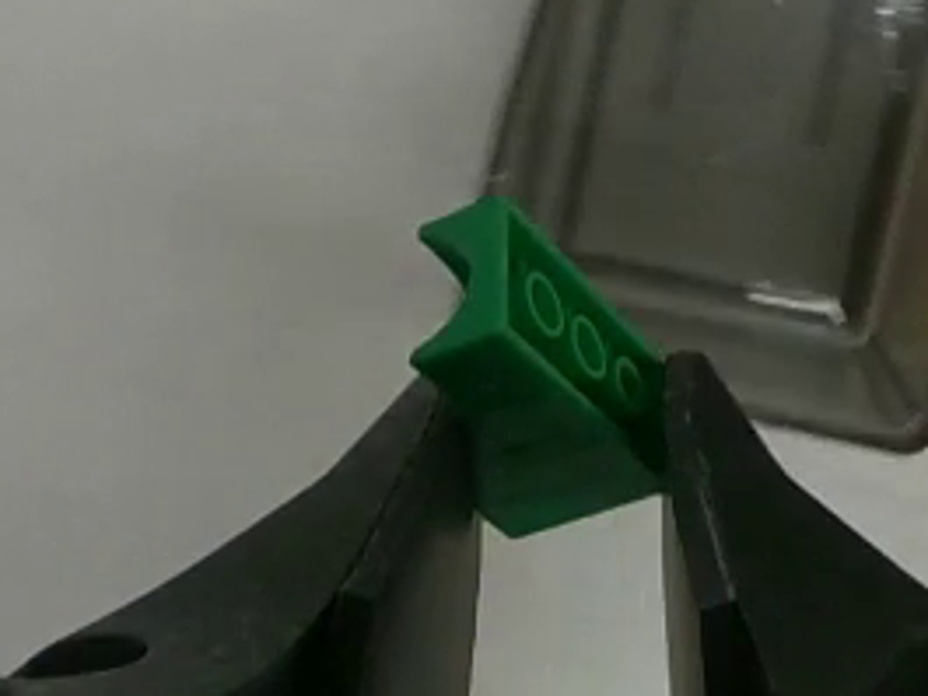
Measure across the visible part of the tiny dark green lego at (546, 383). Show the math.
Actual size ≈ 3.5 cm
Endpoints: (467, 206), (603, 509)
Size in pixels = √((603 - 467)² + (509 - 206)²) = 332 px
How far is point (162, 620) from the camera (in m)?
0.080
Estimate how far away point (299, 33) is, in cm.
28.4
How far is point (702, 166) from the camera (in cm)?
28.2
